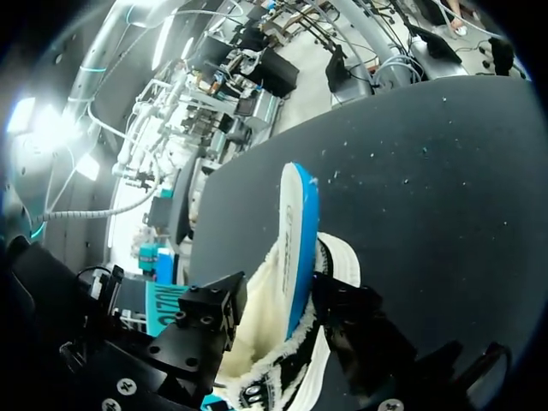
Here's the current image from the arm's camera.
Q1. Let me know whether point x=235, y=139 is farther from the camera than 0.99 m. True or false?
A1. True

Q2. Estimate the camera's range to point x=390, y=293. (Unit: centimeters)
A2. 11.1 cm or so.

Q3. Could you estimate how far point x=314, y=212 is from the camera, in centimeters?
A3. Roughly 8.8 cm.

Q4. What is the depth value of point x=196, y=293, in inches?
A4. The depth is 3.0 in.

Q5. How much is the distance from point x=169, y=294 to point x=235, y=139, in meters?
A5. Looks like 2.100 m.

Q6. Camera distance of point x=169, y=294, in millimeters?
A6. Roughly 411 mm from the viewpoint.

